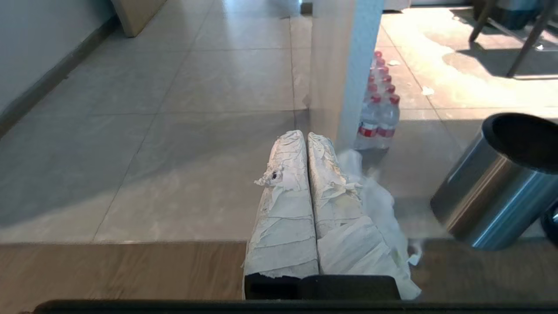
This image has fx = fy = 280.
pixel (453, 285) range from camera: 28.7 inches
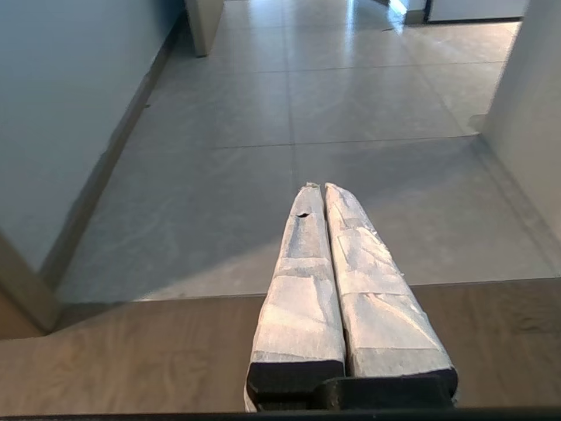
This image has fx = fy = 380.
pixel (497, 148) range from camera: 49.5 inches
